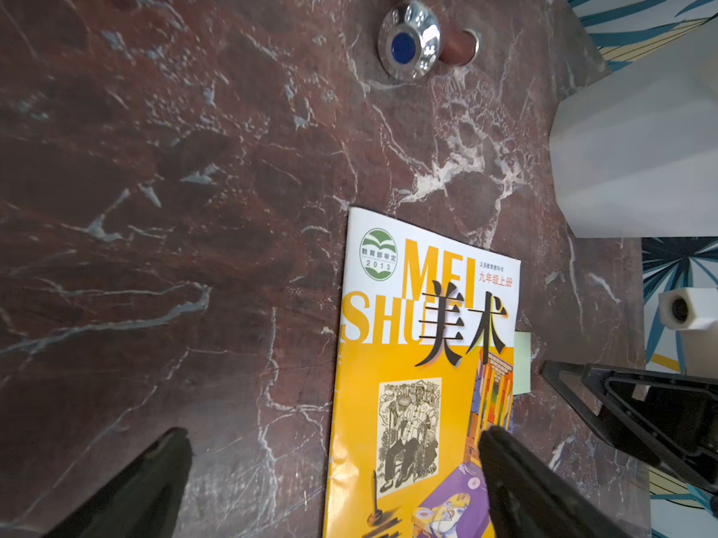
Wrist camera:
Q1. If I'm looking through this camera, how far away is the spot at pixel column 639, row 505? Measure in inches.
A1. 19.2 inches

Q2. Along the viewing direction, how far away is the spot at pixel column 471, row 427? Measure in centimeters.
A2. 23.8 centimeters

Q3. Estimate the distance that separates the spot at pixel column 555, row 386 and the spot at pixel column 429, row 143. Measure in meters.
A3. 0.251 meters

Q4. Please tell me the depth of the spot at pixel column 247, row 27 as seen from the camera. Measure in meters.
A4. 0.144 meters

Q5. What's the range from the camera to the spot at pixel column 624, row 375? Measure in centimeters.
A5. 23.9 centimeters

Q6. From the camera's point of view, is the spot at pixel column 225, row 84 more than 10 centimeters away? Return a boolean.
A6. true

